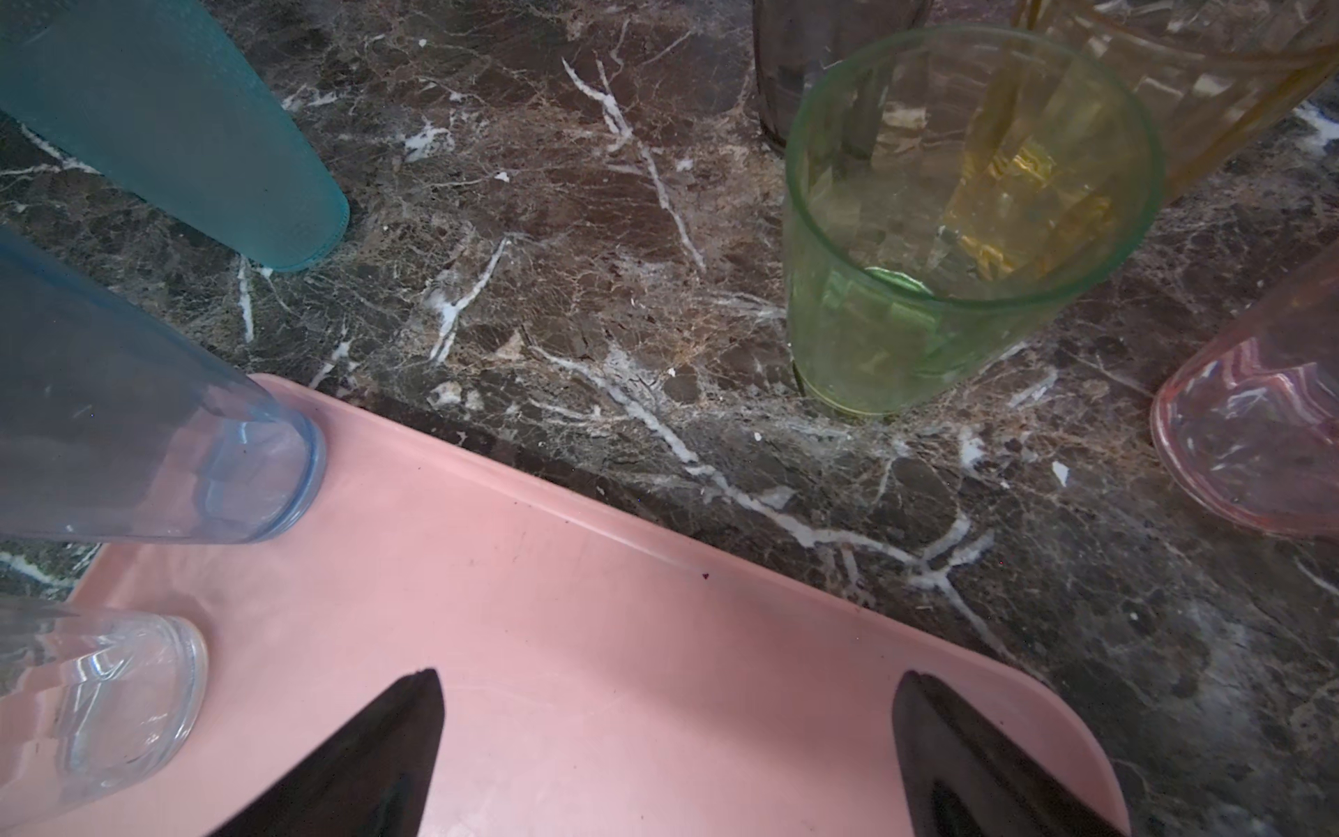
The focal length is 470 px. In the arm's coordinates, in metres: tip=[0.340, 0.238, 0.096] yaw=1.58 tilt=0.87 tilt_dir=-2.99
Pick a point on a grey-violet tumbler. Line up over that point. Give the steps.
Grey-violet tumbler: at (150, 446)
Spot straight below the gripper: (694, 674)
Error right in the picture: about -0.163 m
Error up in the picture: about 0.064 m
Picture right, in the arm's axes = (cos(yaw), sin(yaw)) = (cos(1.58), sin(1.58)) = (-0.009, 1.000)
Picture up, in the arm's axes = (-sin(yaw), cos(yaw)) = (-1.000, -0.009)
Move = error right * picture right + error up * picture up = -0.163 * (-0.009, 1.000) + 0.064 * (-1.000, -0.009) = (-0.063, -0.164) m
Goal = tip + move = (0.340, 0.238) + (-0.063, -0.164) = (0.277, 0.074) m
Length of the move = sqrt((-0.063)^2 + (-0.164)^2) = 0.176 m
Lined up to begin with (within 0.02 m)? 0.176 >= 0.02, so no
